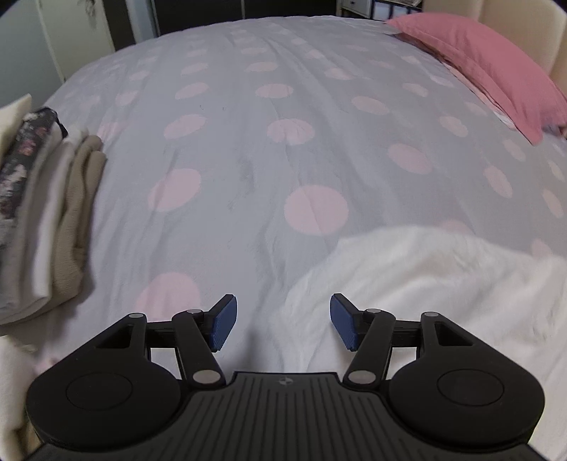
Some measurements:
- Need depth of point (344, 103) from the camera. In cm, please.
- Depth: 39.8 cm.
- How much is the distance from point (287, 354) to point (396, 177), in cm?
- Looks like 24.1 cm.
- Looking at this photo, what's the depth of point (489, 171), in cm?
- It's roughly 32.9 cm from the lens.
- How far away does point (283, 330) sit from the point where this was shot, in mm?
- Looks like 211 mm.
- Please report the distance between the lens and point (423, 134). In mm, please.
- 363 mm or so.
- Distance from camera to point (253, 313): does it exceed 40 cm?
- No.
